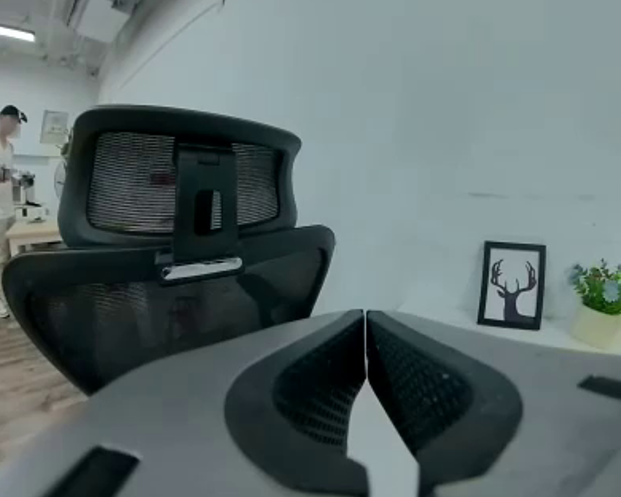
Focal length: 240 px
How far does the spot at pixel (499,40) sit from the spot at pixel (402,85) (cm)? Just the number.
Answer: 30.4
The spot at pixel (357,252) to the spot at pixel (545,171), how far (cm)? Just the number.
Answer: 56.0
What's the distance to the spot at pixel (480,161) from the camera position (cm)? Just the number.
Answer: 46.6
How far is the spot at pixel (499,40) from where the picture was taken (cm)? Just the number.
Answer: 34.6
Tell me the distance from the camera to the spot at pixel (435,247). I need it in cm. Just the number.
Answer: 58.0
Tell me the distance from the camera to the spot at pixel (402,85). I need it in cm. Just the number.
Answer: 53.7
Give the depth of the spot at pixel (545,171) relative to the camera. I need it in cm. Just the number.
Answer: 37.5
